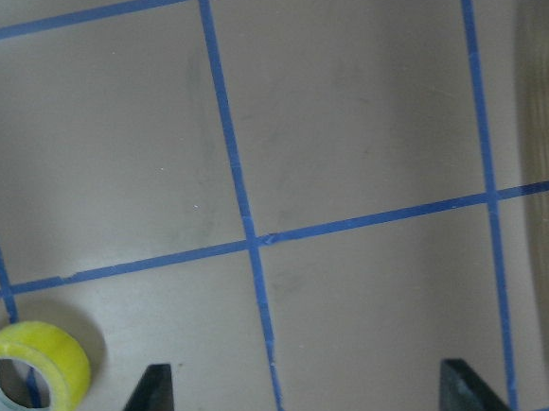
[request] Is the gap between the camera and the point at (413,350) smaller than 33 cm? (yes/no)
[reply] No.
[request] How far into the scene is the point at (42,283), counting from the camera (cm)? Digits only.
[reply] 42.8
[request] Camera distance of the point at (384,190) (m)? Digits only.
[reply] 0.426
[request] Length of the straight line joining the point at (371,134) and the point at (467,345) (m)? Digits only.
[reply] 0.239
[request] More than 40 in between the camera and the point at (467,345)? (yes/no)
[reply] No.
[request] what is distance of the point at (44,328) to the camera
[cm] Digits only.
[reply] 42.4
